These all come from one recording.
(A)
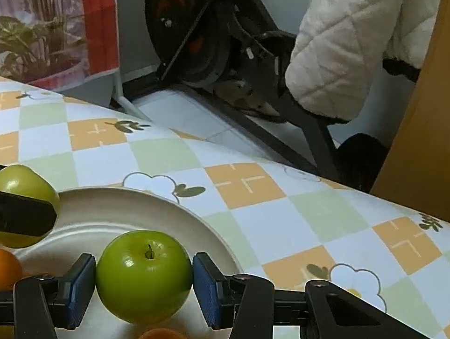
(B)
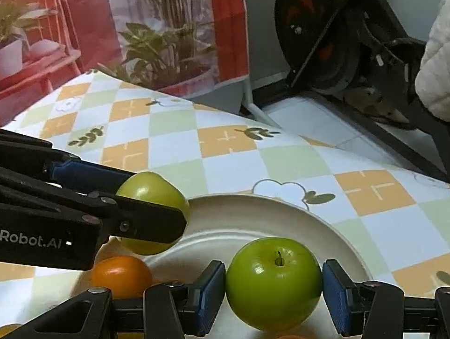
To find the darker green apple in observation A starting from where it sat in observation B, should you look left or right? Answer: left
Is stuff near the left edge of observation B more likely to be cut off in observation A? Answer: yes
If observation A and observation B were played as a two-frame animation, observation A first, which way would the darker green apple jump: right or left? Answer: right
